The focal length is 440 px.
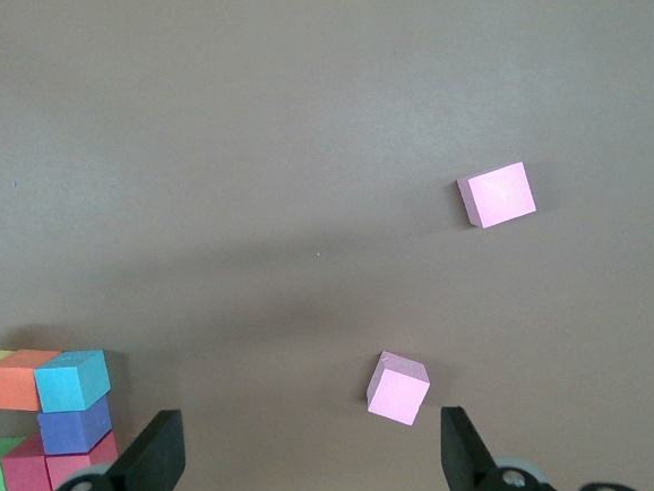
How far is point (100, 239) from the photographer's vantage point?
0.597 m

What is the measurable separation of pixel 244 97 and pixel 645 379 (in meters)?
0.642

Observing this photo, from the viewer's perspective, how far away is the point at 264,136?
55.9 cm

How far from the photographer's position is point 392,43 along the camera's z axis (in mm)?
529

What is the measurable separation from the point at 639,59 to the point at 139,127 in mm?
619

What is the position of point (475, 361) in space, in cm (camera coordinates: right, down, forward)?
(20.0, 15.6, 57.9)

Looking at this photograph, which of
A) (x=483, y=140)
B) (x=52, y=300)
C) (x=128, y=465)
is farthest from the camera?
(x=52, y=300)

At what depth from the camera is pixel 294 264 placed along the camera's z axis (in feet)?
1.901

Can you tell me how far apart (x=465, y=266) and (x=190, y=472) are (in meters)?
0.495

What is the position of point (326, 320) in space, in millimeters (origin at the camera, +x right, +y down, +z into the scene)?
(0, 101, 587)

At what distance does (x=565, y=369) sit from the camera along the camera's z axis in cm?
57.0

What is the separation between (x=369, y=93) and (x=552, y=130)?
0.230 metres

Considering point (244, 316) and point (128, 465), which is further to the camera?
point (244, 316)

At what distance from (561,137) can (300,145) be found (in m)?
0.323

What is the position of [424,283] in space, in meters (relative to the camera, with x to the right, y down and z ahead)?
(0.128, 0.050, 0.569)

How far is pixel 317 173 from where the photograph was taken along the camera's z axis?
22.03 inches

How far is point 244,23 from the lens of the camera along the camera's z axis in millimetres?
541

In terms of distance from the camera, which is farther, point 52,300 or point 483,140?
point 52,300

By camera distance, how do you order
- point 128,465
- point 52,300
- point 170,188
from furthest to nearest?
point 52,300 > point 170,188 > point 128,465

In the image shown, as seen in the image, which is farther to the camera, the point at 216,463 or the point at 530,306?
the point at 216,463

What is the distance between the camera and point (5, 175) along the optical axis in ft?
1.952

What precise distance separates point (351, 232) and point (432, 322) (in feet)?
0.532

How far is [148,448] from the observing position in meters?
0.123
